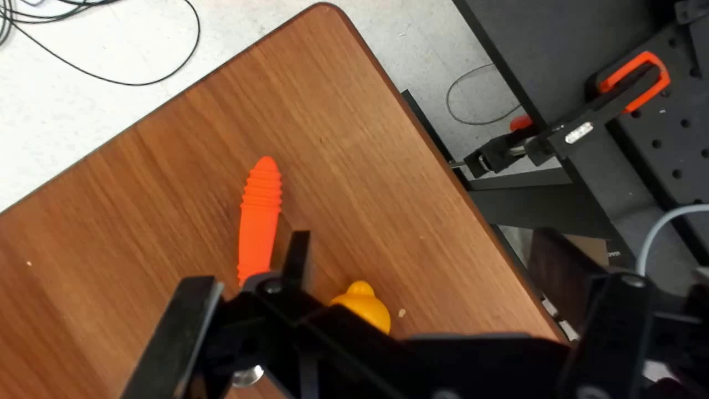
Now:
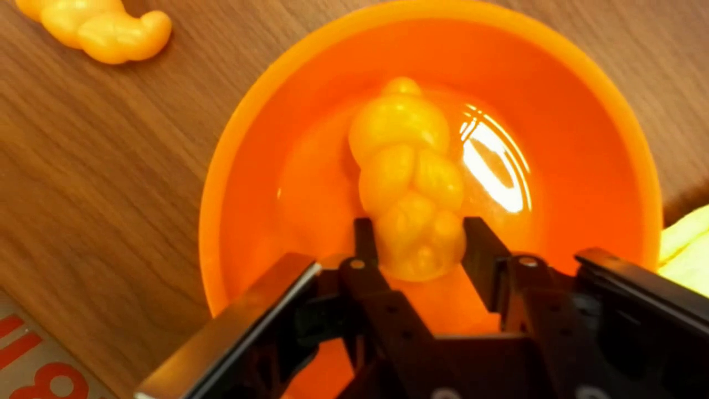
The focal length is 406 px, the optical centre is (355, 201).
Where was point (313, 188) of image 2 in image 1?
out of view
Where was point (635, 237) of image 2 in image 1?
out of view
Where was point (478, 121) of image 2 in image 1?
out of view
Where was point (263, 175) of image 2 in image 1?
out of view
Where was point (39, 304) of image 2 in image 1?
out of view
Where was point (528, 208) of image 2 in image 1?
out of view
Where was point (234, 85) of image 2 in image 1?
out of view
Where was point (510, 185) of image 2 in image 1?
out of view
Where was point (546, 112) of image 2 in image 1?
out of view
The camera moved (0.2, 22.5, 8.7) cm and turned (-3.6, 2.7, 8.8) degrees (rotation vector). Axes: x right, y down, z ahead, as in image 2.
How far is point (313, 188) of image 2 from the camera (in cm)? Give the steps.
In image 1: out of view, so can't triangulate
Depth by eye ≈ 18.0 cm
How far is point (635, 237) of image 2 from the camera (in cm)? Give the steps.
In image 1: out of view, so can't triangulate
Depth by eye ≈ 15.0 cm
